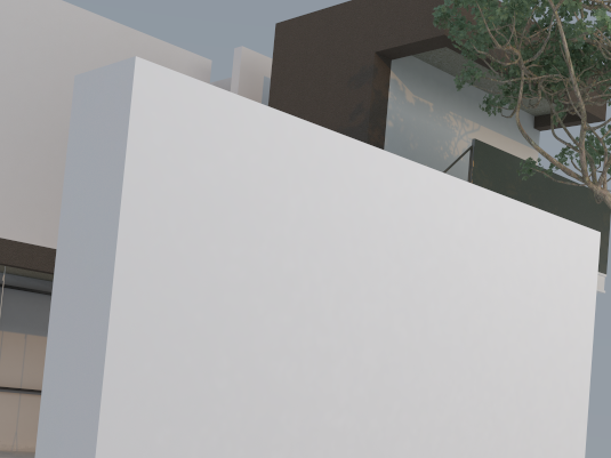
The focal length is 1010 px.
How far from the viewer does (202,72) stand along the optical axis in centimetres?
1491

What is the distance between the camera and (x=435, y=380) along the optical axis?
598cm

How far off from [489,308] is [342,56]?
21.8ft

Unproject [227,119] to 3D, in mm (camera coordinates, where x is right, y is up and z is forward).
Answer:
(-374, 522, 4911)

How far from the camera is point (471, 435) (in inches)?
244

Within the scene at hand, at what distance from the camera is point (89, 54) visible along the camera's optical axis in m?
13.5

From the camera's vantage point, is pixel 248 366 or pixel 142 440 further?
pixel 248 366

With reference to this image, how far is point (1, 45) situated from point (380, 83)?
4.67 metres

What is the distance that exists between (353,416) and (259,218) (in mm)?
1244

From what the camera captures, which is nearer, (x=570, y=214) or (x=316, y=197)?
(x=316, y=197)

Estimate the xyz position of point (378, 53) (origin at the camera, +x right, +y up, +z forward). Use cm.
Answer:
(85, 204, 1218)

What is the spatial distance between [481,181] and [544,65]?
185 cm

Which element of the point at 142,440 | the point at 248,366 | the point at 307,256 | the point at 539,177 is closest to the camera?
the point at 142,440

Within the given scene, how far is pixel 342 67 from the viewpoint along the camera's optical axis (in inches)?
491

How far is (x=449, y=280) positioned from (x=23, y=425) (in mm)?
7910

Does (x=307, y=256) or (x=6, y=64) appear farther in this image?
(x=6, y=64)

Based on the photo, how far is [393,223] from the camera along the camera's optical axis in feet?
18.9

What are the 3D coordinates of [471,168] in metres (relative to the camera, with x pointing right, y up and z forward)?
(1.83, 0.66, 11.41)

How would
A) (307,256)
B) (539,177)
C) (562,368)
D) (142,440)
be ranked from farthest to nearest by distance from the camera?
1. (539,177)
2. (562,368)
3. (307,256)
4. (142,440)

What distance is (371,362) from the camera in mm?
5568

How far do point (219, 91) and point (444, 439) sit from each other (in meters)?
2.55

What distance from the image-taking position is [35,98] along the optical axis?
12.9 m

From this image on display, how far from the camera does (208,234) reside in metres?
4.77
